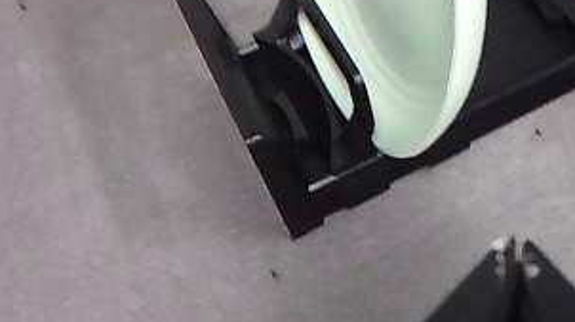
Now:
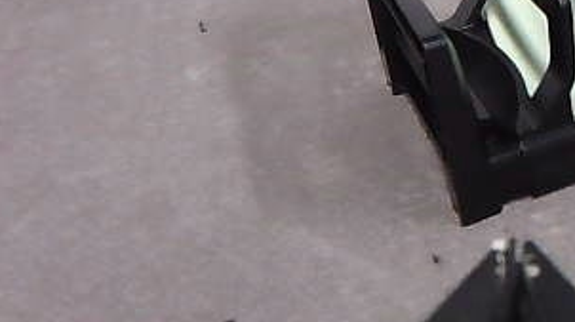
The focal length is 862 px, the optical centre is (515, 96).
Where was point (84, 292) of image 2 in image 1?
out of view
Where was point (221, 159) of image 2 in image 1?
[74, 173]
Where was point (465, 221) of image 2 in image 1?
[294, 235]
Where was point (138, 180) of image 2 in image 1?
[1, 199]
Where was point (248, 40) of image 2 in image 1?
[72, 22]
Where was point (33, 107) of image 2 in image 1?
out of view
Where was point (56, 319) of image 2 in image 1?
out of view
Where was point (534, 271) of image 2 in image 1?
on the gripper
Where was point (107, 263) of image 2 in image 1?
out of view
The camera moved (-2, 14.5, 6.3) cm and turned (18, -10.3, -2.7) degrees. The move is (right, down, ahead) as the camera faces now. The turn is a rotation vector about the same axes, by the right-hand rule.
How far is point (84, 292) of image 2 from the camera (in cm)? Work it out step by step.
In image 1: out of view, so can't triangulate
Depth ≈ 32.0 cm
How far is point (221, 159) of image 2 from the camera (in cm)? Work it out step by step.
In image 1: (74, 173)
Lens distortion: small
With the camera's turn undone = (74, 173) rotated by (-18, 10.3, 2.7) degrees = (222, 429)
Shift in y = 429 − 159 = 270 px
Pixels from centre = 429 − 96 = 333 px
Depth = (focal length × move down − pixels from centre × move ahead) / shift = (862 × 14.5 − 333 × 6.3) / 270 = (12499 − 2097.9) / 270 = 10401.1 / 270 = 38.5 cm
